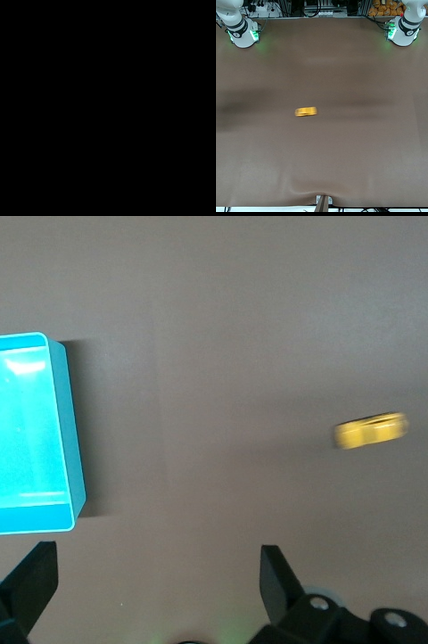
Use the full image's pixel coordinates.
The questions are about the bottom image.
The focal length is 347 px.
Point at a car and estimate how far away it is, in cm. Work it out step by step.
Location: (372, 432)
Endpoints: (333, 438), (407, 422)
Apparent size = √((407 - 333)² + (438 - 422)²) = 76 px
Physical size ≈ 13.4 cm
Depth = focal length · physical size / apparent size = 347 · 13.4 / 76 = 61.2 cm
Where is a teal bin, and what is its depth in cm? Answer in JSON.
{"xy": [71, 440], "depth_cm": 61.5}
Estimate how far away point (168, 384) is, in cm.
62.6
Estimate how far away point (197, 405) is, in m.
0.63
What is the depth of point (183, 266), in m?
0.59
